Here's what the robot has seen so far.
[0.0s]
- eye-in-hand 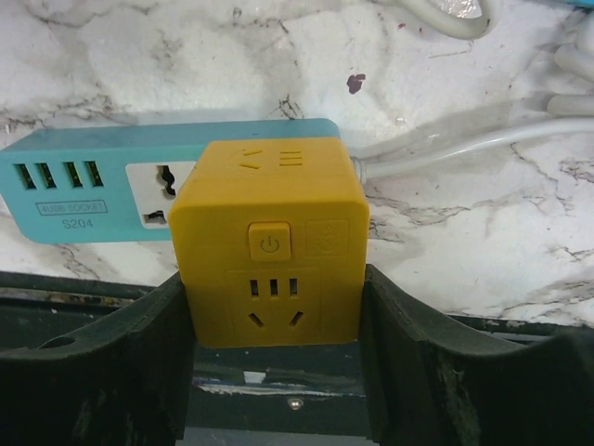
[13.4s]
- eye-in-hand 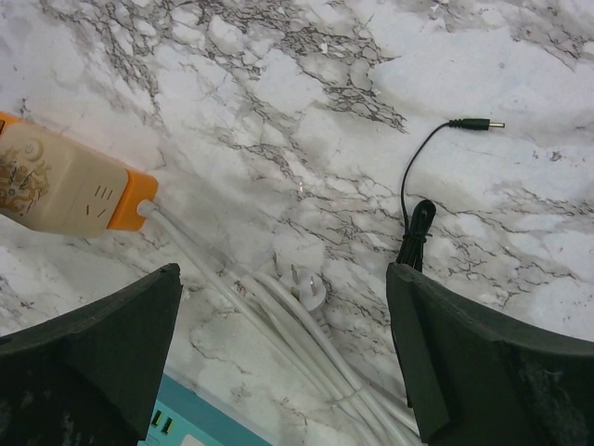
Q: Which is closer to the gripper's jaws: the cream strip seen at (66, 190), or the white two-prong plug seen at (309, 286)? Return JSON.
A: {"result": "white two-prong plug"}
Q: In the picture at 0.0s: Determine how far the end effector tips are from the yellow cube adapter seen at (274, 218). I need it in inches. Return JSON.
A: {"result_in": 2.0}
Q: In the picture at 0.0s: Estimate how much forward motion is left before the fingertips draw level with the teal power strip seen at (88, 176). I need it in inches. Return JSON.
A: {"result_in": 1.5}
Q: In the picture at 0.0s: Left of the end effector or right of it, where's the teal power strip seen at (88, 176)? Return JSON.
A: {"result": "left"}
